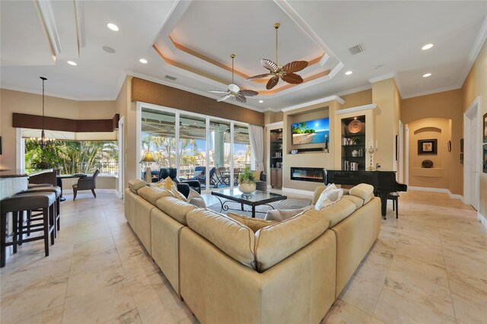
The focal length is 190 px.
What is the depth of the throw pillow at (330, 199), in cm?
233.0
